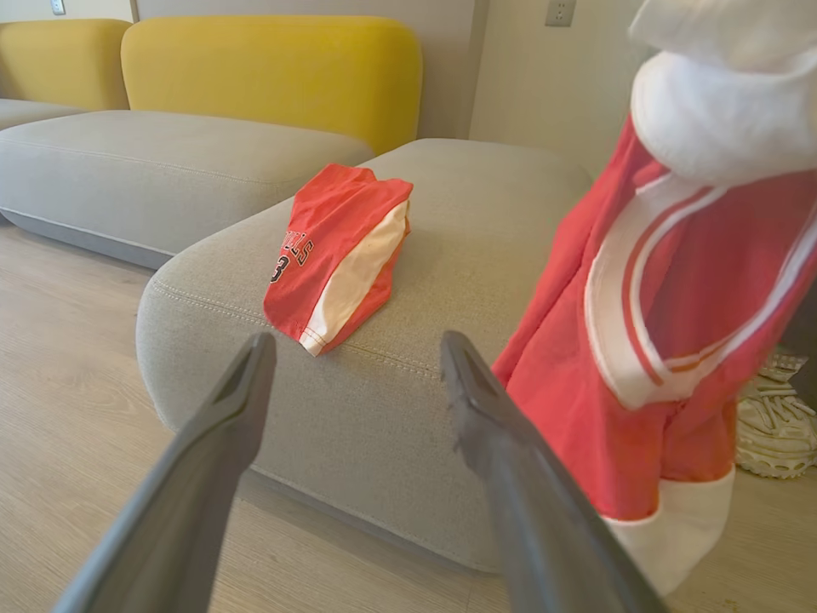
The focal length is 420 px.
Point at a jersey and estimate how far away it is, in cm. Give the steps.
Location: (339, 256)
Edge pixels: (283, 243), (392, 277)
Apparent size = sqrt((392 - 283)**2 + (277 - 243)**2) = 114 px
Real size ~ 11.9 cm
Depth = focal length * real size / apparent size = 420 * 11.9 / 114 = 43.8 cm
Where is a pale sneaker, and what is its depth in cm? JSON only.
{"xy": [791, 416], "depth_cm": 67.5}
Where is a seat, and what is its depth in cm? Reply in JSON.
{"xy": [482, 212], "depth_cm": 63.3}
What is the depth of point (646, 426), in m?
0.192
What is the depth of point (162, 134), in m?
1.134
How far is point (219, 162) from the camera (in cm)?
93.6
